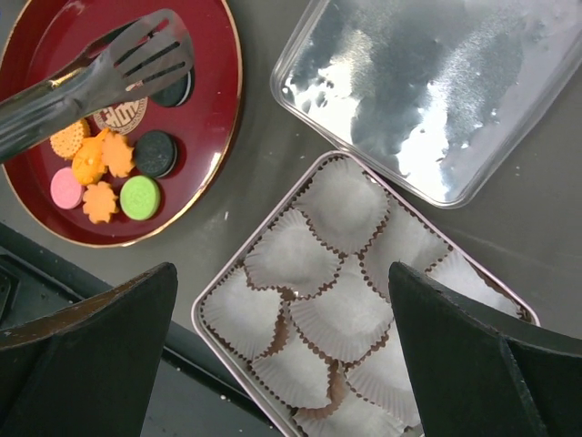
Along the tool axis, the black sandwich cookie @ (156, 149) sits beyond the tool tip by 19.0 centimeters.
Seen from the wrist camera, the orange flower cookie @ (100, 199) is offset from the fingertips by 18.8 centimeters left.
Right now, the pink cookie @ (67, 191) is 33.4 centimeters from the gripper tips.
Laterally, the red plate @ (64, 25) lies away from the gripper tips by 24.9 centimeters left.
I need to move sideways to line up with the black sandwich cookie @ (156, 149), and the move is 12.4 centimeters left.
